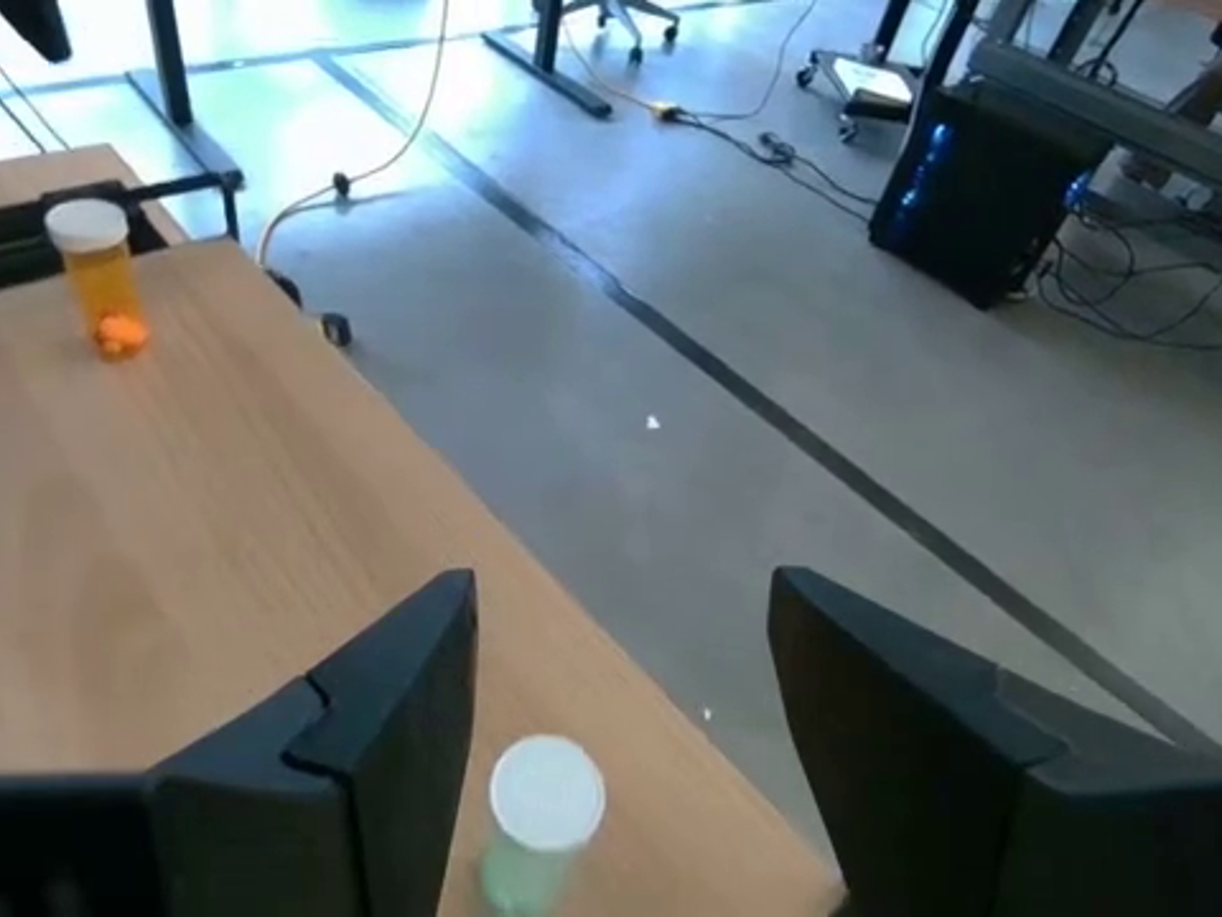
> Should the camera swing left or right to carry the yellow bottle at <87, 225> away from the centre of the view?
Right
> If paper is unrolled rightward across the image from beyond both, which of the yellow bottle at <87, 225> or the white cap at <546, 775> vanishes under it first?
The yellow bottle
